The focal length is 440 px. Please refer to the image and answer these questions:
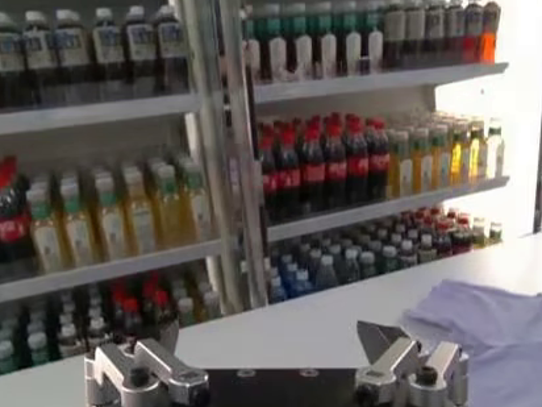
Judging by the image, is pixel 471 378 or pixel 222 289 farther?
pixel 222 289

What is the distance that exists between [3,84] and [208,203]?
20.32 inches

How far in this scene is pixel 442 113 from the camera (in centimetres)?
159.2

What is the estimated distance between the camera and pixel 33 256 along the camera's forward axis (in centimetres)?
95.0

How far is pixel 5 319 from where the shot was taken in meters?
1.072

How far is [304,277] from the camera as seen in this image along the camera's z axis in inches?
47.81

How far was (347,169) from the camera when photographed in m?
1.238

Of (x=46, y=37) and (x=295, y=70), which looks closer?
(x=46, y=37)

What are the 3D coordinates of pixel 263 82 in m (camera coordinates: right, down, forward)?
(-0.021, -0.310, 1.134)

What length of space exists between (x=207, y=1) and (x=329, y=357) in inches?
32.89

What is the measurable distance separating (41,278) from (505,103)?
145.5 cm

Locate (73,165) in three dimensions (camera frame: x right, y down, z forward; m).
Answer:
(-0.547, -0.105, 1.167)

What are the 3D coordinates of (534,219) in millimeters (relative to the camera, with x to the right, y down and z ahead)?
(834, 52, 1427)

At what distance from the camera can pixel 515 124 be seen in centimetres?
143.5

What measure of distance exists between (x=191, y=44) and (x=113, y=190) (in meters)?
0.399

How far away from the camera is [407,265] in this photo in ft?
4.369

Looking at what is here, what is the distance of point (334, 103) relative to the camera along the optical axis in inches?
61.97

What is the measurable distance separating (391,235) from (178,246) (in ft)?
2.458

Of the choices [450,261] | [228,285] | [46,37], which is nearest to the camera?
[450,261]

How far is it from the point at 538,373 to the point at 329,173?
830mm

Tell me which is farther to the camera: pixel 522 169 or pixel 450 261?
pixel 522 169

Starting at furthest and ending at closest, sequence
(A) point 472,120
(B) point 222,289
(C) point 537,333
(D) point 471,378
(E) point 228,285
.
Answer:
(A) point 472,120
(B) point 222,289
(E) point 228,285
(C) point 537,333
(D) point 471,378

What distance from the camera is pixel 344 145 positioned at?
4.053 ft
